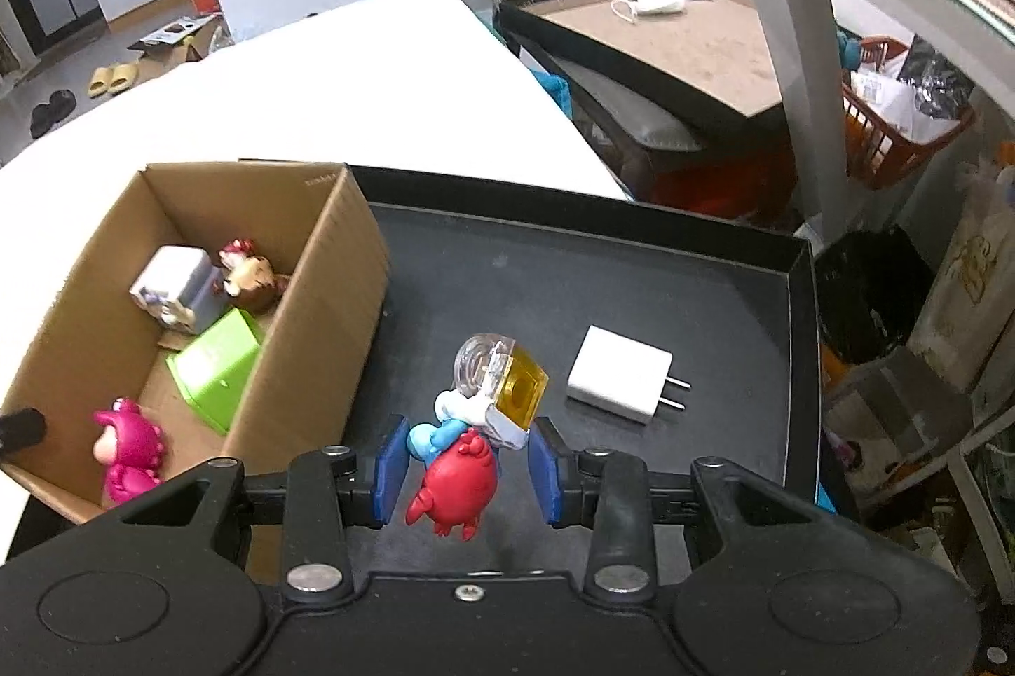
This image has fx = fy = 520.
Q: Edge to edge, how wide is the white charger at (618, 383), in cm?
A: Around 4.1 cm, I'd say.
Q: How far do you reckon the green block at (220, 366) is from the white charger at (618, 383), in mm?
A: approx 203 mm
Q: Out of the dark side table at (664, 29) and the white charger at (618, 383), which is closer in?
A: The white charger is nearer.
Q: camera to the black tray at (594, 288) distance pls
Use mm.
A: The camera is 311 mm from the black tray at (594, 288).
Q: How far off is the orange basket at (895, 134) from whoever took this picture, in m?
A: I'd estimate 0.316 m.
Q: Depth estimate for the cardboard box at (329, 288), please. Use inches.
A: 9.2 in from the camera.
